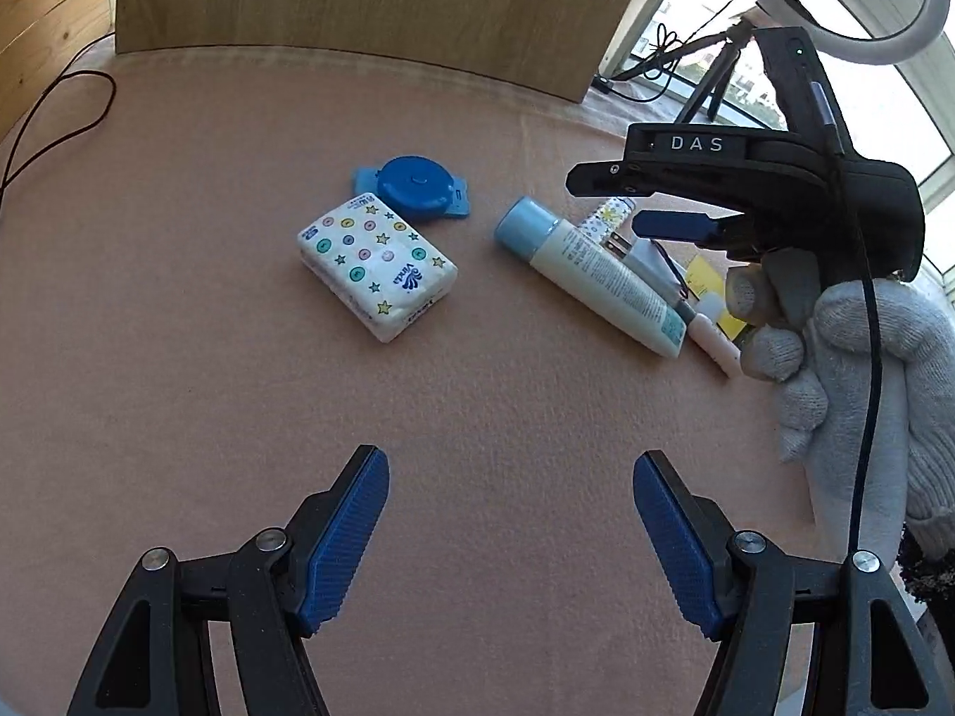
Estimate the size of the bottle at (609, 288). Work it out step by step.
Real size ≈ 14.0 cm
Edges: (507, 212), (681, 342)
Size in pixels = √((681 − 507)² + (342 − 212)²) = 217 px
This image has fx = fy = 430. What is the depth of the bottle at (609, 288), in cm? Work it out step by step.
Distance = focal length × real size ÷ size in pixels = 430 × 14.0 ÷ 217 = 27.7 cm
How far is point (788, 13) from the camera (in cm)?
29.6
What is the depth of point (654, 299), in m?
0.272
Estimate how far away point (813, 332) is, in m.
0.143
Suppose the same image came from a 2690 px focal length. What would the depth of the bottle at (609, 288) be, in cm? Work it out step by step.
Distance = focal length × real size ÷ size in pixels = 2690 × 14.0 ÷ 217 = 173.5 cm
